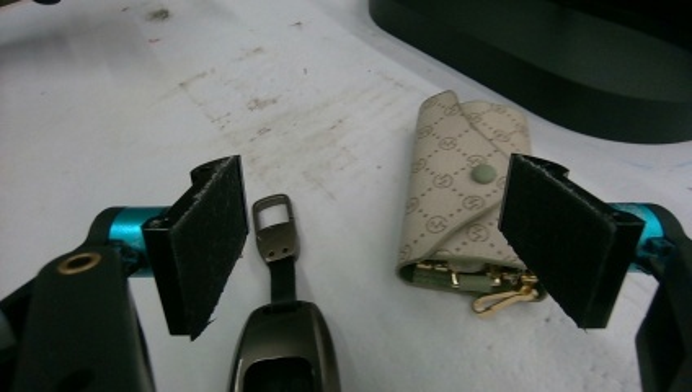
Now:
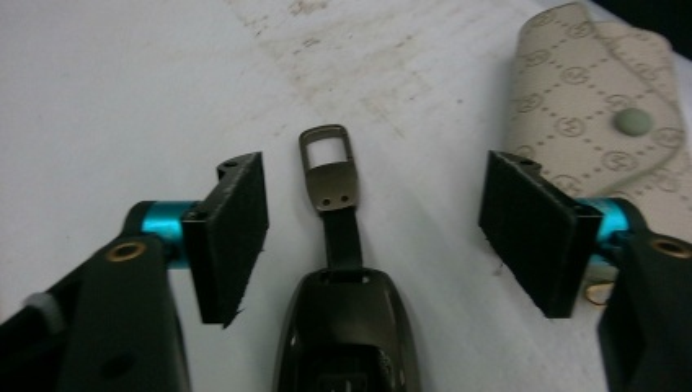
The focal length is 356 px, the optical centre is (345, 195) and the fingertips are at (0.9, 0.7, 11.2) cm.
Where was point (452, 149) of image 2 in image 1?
[373, 205]
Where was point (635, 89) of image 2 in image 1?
[487, 150]
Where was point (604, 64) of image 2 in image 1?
[467, 134]
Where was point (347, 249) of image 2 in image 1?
[284, 288]
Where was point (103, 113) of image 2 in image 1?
[95, 200]
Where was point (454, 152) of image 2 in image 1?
[374, 207]
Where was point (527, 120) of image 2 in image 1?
[416, 178]
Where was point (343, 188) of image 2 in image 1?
[284, 242]
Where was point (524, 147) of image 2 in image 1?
[413, 199]
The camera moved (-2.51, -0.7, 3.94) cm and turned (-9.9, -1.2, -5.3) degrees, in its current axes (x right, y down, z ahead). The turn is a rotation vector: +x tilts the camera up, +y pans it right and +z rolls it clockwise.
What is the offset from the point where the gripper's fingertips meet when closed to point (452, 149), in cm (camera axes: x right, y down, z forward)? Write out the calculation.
In image 1: (373, 205)
Lens distortion: small
Corrected for the turn = (373, 205) rotated by (9.9, 1.2, 5.3) degrees = (383, 146)
Shift in x = 383 − 452 = -69 px
Pixels from centre = 383 − 345 = 38 px
Depth = (focal length × move right − pixels from centre × move ahead) / shift = (356 × (-2.51) − 38 × 3.94) / (-69) = (-893.56 − 149.72) / (-69) = -1043.28 / (-69) = 15.1 cm
Right of the camera = (x − centre x) × depth / focal length = (452 − 345) × 15.1 / 356 = 4.5 cm
Down from the camera = (y − centre y) × depth / focal length = (149 − 195) × 15.1 / 356 = -2.0 cm
Offset = (right, down, depth) − fingertips = (4.5, -2.0, 15.1) − (0.9, 0.7, 11.2) = (3.6, -2.7, 3.9) cm
Between the fingers? no
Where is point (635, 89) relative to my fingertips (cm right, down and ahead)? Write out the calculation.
In image 1: (487, 150)
Lens distortion: small
Corrected for the turn = (487, 150) rotated by (9.9, 1.2, 5.3) degrees = (507, 99)
Shift in x = 507 − 635 = -128 px
Pixels from centre = 507 − 345 = 162 px
Depth = (focal length × move right − pixels from centre × move ahead) / shift = (356 × (-2.51) − 162 × 3.94) / (-128) = (-893.56 − 638.28) / (-128) = -1531.84 / (-128) = 12.0 cm
Right of the camera = (x − centre x) × depth / focal length = (635 − 345) × 12.0 / 356 = 9.8 cm
Down from the camera = (y − centre y) × depth / focal length = (89 − 195) × 12.0 / 356 = -3.6 cm
Offset = (right, down, depth) − fingertips = (9.8, -3.6, 12.0) − (0.9, 0.7, 11.2) = (8.9, -4.3, 0.8) cm
Between the fingers? no
